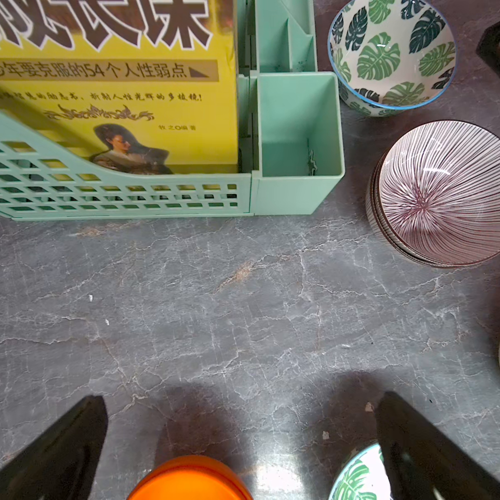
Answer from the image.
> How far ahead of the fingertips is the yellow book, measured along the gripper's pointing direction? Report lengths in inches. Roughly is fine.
4
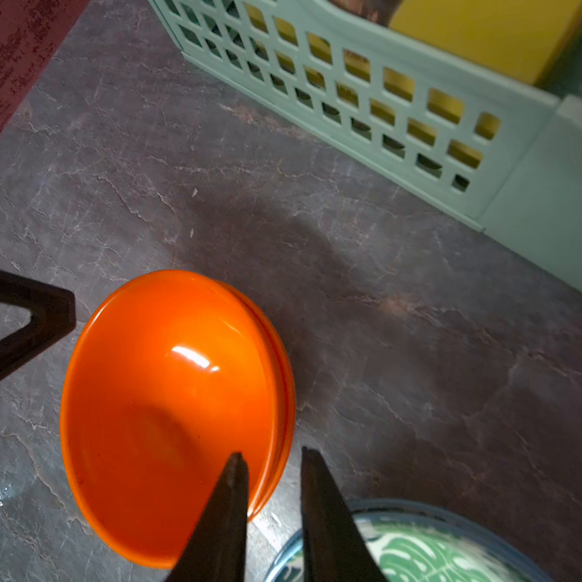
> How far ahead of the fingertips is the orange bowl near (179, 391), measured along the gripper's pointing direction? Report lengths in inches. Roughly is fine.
3
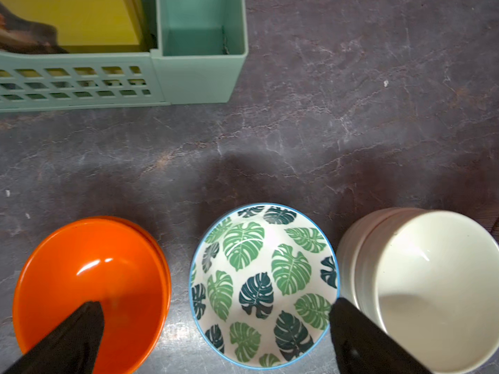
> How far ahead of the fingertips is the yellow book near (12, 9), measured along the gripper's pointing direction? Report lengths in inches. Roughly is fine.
4
